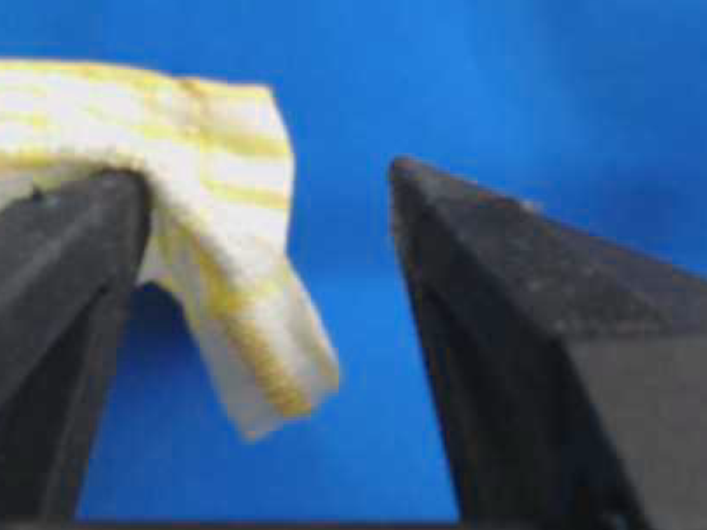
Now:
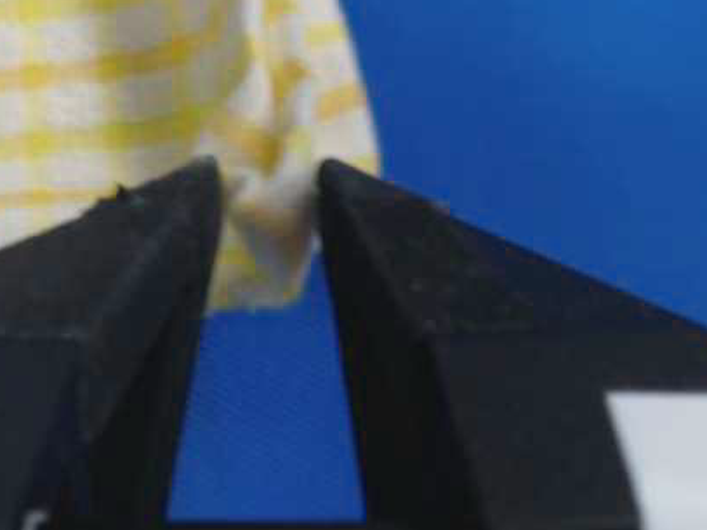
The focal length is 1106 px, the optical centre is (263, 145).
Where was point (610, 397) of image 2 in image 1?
on the gripper
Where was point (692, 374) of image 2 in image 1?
on the gripper
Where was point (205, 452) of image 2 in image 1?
out of view
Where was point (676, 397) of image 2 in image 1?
on the gripper
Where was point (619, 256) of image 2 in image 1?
out of view
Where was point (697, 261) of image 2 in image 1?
out of view
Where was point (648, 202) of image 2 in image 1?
out of view
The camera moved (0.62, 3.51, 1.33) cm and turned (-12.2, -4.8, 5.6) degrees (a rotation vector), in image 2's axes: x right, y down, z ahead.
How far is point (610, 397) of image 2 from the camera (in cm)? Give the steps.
Match in image 1: it moves with the camera, so can't triangulate
Estimated depth ≈ 7.7 cm
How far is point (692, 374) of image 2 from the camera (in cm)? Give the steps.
Match in image 1: it moves with the camera, so can't triangulate
Estimated depth ≈ 7.9 cm
